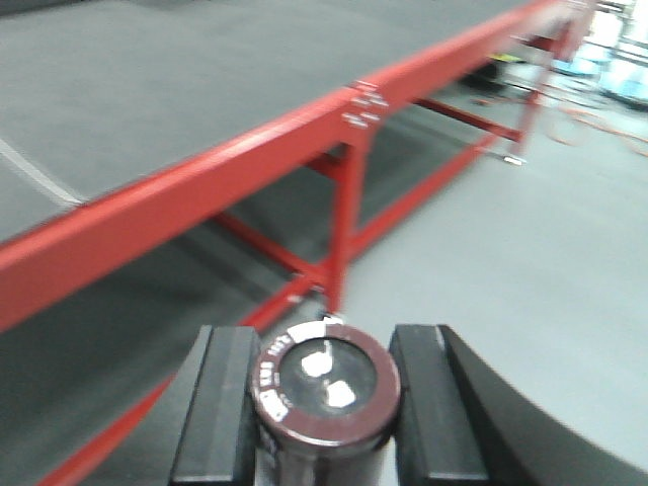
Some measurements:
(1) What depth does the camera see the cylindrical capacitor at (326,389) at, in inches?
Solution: 3.9 inches
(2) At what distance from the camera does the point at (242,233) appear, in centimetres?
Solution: 161.3 centimetres
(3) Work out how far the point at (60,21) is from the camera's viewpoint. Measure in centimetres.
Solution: 121.8 centimetres
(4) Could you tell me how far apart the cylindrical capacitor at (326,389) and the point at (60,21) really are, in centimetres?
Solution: 139.0 centimetres
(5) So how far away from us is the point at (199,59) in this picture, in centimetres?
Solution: 111.0 centimetres
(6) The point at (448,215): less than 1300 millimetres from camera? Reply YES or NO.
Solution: NO
